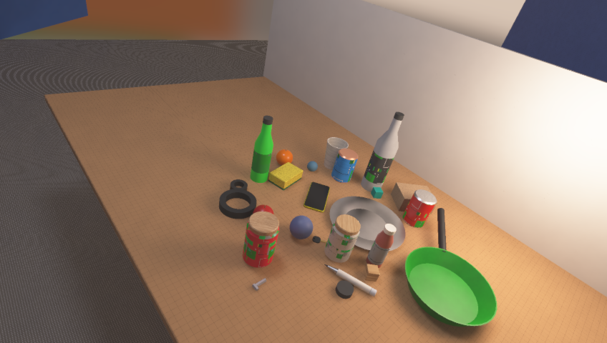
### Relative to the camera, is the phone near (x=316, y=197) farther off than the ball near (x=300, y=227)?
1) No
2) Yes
2

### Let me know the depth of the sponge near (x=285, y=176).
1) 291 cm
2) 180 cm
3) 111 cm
3

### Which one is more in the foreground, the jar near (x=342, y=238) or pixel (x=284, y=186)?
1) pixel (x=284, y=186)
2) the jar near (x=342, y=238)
2

